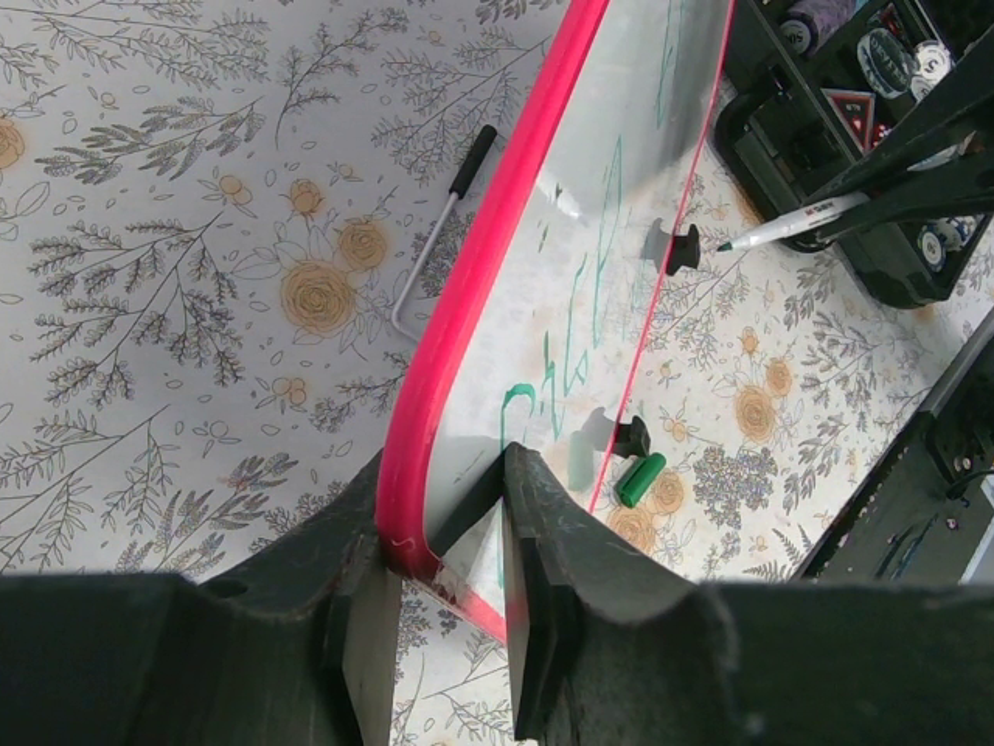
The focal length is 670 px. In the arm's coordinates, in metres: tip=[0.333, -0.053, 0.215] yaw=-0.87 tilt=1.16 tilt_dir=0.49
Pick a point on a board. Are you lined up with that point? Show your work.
Board: at (524, 361)
Spot straight below the gripper: (461, 464)
Gap right in the image ≈ 0.006 m
Gap up in the image ≈ 0.020 m
Image right, in the arm's axes = (cos(yaw), sin(yaw)) = (cos(-0.87), sin(-0.87)) = (0.645, -0.764)
Image up, in the arm's axes = (-sin(yaw), cos(yaw)) = (0.764, 0.645)
Move = gap right × image right + gap up × image up = 0.006 × (0.645, -0.764) + 0.020 × (0.764, 0.645) = (0.019, 0.008) m
Goal = tip + move = (0.333, -0.053) + (0.019, 0.008) = (0.352, -0.045) m
Distance to move = √(0.019² + 0.008²) = 0.021 m
Lined up (within 0.02 m)? 0.021 ≥ 0.02, so no
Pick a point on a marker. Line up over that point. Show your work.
Marker: at (827, 210)
Spot straight below the gripper: (461, 464)
Gap right in the image ≈ 0.206 m
Gap up in the image ≈ 0.132 m
Image right, in the arm's axes = (cos(yaw), sin(yaw)) = (cos(-0.87), sin(-0.87)) = (0.645, -0.764)
Image up, in the arm's axes = (-sin(yaw), cos(yaw)) = (0.764, 0.645)
Move = gap right × image right + gap up × image up = 0.206 × (0.645, -0.764) + 0.132 × (0.764, 0.645) = (0.234, -0.072) m
Goal = tip + move = (0.333, -0.053) + (0.234, -0.072) = (0.567, -0.125) m
Distance to move = √(0.234² + (-0.072)²) = 0.245 m
Lined up before the move (within 0.02 m)? 0.245 ≥ 0.02, so no
